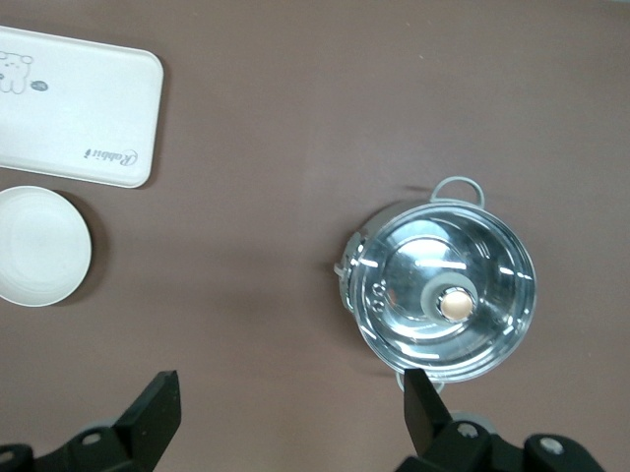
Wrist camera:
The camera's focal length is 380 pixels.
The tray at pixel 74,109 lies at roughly 0.62 m from the camera.
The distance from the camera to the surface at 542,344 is 0.63 m.
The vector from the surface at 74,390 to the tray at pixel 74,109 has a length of 0.48 m.
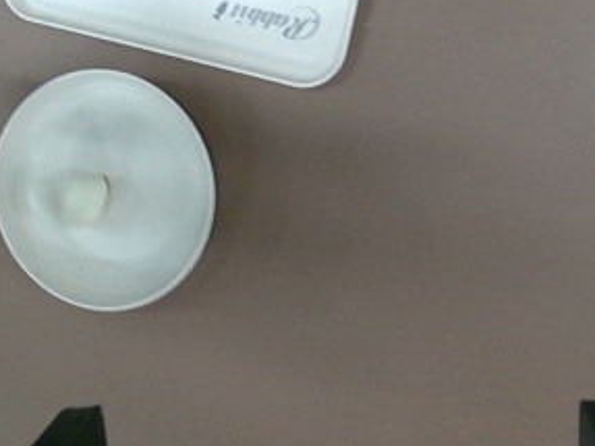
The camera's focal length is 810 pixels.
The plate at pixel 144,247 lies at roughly 0.70 m from the camera.
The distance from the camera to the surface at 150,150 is 0.68 m.
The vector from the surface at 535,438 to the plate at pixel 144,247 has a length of 0.35 m.
